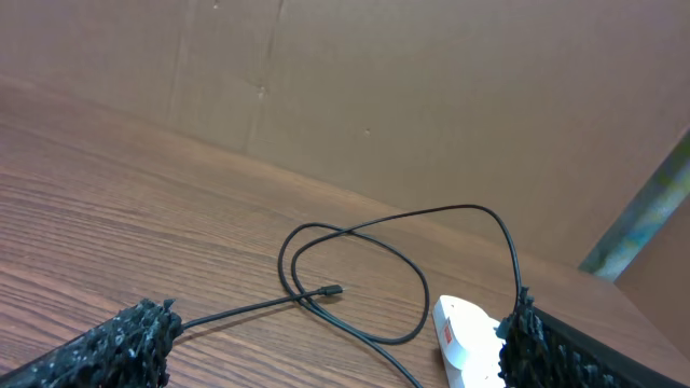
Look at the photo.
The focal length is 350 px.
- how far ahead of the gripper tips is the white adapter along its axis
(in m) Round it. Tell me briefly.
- 0.15 m from the fingertips.
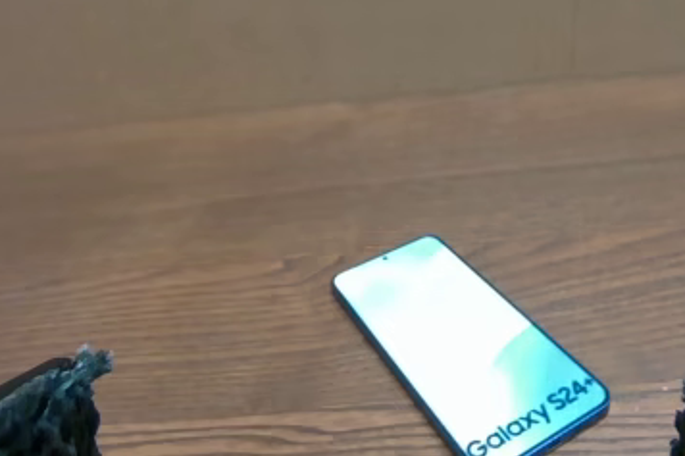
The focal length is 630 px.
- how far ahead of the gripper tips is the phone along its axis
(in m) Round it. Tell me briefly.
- 0.14 m from the fingertips.
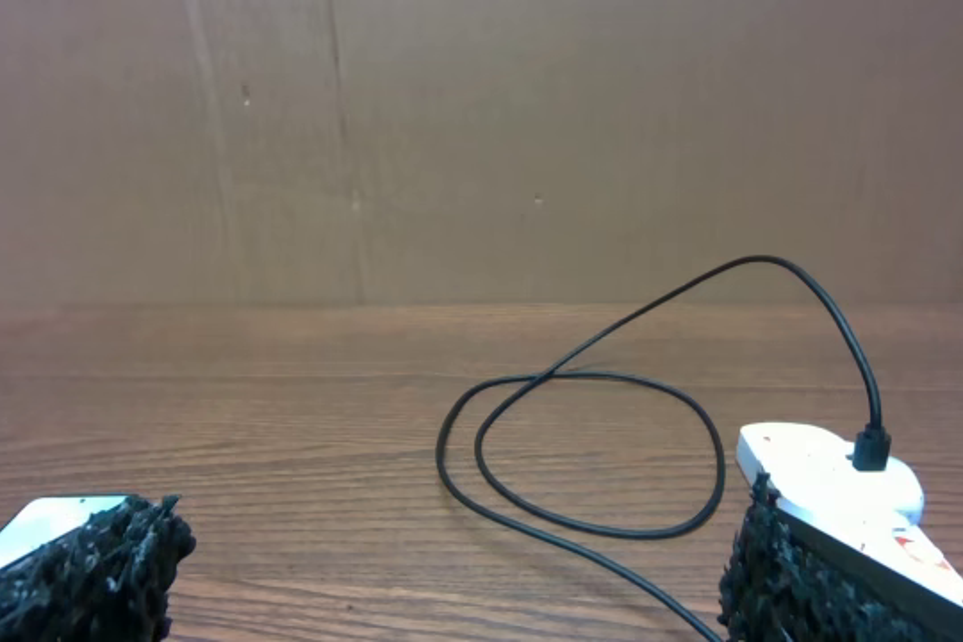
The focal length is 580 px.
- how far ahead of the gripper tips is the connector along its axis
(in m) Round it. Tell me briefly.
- 0.16 m from the fingertips.
